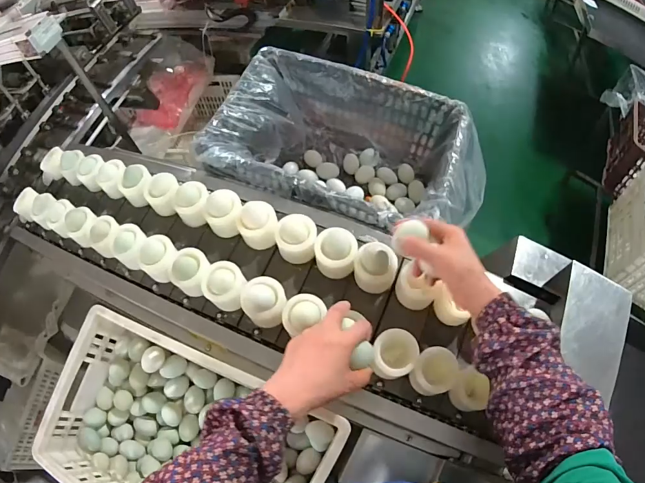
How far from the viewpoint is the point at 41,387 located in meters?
0.98

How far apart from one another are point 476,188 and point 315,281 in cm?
40.8

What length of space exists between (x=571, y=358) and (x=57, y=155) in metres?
0.96

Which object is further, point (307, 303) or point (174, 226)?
point (174, 226)

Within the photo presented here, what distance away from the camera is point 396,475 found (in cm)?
48.9

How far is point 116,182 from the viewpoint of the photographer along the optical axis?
0.64 meters

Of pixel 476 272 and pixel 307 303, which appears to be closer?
pixel 476 272

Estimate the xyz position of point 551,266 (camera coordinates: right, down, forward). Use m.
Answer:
(0.402, 0.027, 0.612)

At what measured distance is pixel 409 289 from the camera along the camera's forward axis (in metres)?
0.55

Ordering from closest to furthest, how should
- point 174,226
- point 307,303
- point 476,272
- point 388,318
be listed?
1. point 476,272
2. point 307,303
3. point 388,318
4. point 174,226

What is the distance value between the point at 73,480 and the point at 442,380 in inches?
23.96

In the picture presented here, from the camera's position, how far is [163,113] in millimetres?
1377

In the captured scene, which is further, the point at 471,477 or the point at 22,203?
the point at 22,203

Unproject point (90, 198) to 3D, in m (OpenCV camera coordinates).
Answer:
(-0.450, -0.102, 0.683)

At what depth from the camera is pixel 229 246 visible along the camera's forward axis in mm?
625

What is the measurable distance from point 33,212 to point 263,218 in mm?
473

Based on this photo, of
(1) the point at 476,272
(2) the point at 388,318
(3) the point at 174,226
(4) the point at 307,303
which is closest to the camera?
(1) the point at 476,272

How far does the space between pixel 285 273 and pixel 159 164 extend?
0.37 m

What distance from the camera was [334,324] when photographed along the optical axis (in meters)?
0.46

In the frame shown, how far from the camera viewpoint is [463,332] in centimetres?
55.2

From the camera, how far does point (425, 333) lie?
54.8 cm

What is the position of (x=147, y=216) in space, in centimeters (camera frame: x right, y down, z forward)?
(-30.8, -5.3, 65.7)

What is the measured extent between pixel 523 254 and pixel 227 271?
492 mm
